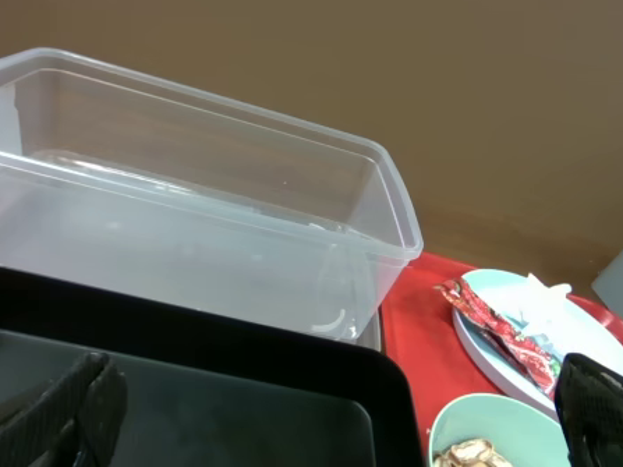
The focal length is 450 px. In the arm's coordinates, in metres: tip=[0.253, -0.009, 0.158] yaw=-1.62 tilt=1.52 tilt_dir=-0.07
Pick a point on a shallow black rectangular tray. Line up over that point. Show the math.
Shallow black rectangular tray: at (254, 395)
Where the gripper would land: below the picture
Error right in the picture ≈ 0.002 m
Error up in the picture ≈ 0.125 m
Picture right, in the arm's axes = (cos(yaw), sin(yaw)) = (cos(-1.62), sin(-1.62)) = (-0.049, -0.999)
Picture up, in the arm's axes = (-sin(yaw), cos(yaw)) = (0.999, -0.049)
Move = error right · picture right + error up · picture up = 0.002 · (-0.049, -0.999) + 0.125 · (0.999, -0.049) = (0.125, -0.008) m
Goal = tip + move = (0.253, -0.009) + (0.125, -0.008) = (0.378, -0.017) m
Length of the move = √(0.125² + (-0.008)²) = 0.125 m
Already lined up (within 0.02 m)? 0.125 ≥ 0.02, so no
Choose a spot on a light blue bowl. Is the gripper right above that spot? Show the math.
Light blue bowl: at (489, 417)
Where the gripper would land: below the picture
Error right in the picture ≈ 0.149 m
Error up in the picture ≈ 0.122 m
Picture right, in the arm's axes = (cos(yaw), sin(yaw)) = (cos(-1.62), sin(-1.62)) = (-0.049, -0.999)
Picture up, in the arm's axes = (-sin(yaw), cos(yaw)) = (0.999, -0.049)
Move = error right · picture right + error up · picture up = 0.149 · (-0.049, -0.999) + 0.122 · (0.999, -0.049) = (0.115, -0.155) m
Goal = tip + move = (0.253, -0.009) + (0.115, -0.155) = (0.368, -0.164) m
Length of the move = √(0.115² + (-0.155)²) = 0.193 m
Lined up (within 0.02 m)? 0.193 ≥ 0.02, so no
